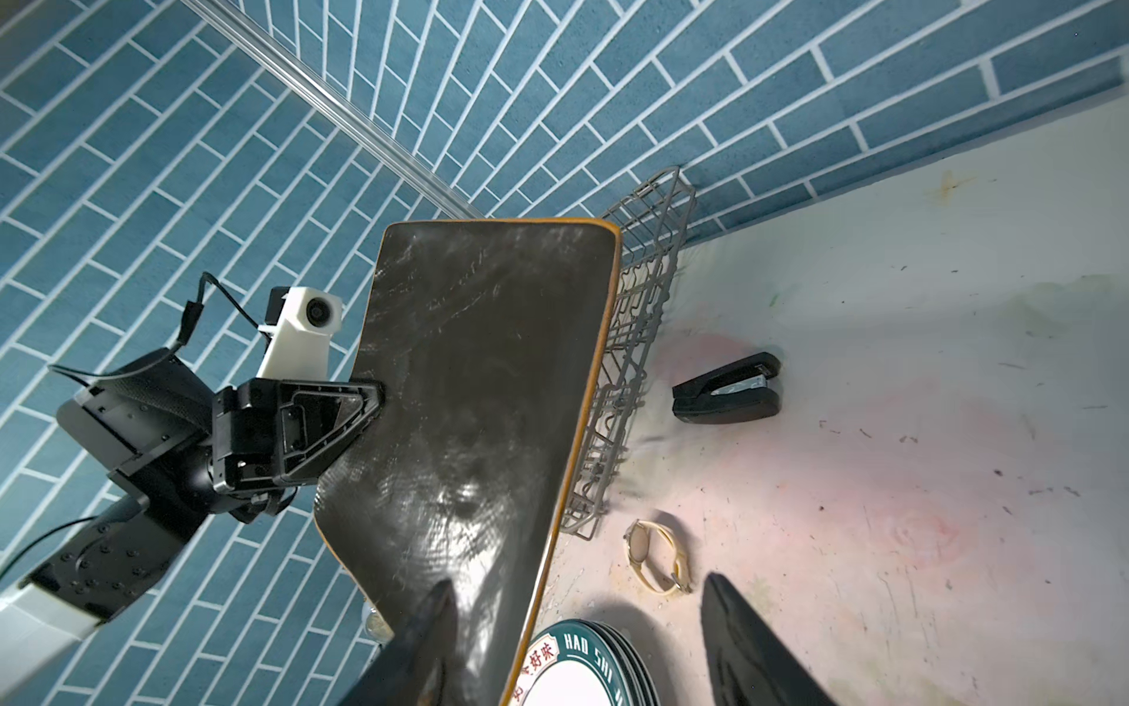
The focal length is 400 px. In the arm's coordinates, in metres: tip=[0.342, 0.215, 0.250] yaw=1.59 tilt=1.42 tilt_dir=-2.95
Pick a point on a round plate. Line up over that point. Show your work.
Round plate: pixel (570, 672)
Where the gripper would land: below the picture
Error right in the picture ≈ -0.225 m
Error up in the picture ≈ 0.064 m
Picture right, in the arm's axes = (cos(yaw), sin(yaw)) = (cos(1.59), sin(1.59)) = (-0.019, 1.000)
Picture up, in the arm's axes = (-sin(yaw), cos(yaw)) = (-1.000, -0.019)
Move = error right × picture right + error up × picture up = -0.225 × (-0.019, 1.000) + 0.064 × (-1.000, -0.019) = (-0.060, -0.226) m
Target = tip + move = (0.342, 0.215) + (-0.060, -0.226) = (0.282, -0.011) m
Length of the move = √((-0.060)² + (-0.226)²) = 0.234 m
Lined up already (within 0.02 m)? 0.234 ≥ 0.02, so no
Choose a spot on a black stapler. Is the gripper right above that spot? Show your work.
Black stapler: pixel (727, 395)
Where the gripper would land: below the picture
Error right in the picture ≈ -0.017 m
Error up in the picture ≈ 0.223 m
Picture right, in the arm's axes = (cos(yaw), sin(yaw)) = (cos(1.59), sin(1.59)) = (-0.019, 1.000)
Picture up, in the arm's axes = (-sin(yaw), cos(yaw)) = (-1.000, -0.019)
Move = error right × picture right + error up × picture up = -0.017 × (-0.019, 1.000) + 0.223 × (-1.000, -0.019) = (-0.223, -0.021) m
Target = tip + move = (0.342, 0.215) + (-0.223, -0.021) = (0.119, 0.194) m
Length of the move = √((-0.223)² + (-0.021)²) = 0.224 m
Lined up (within 0.02 m)? 0.224 ≥ 0.02, so no
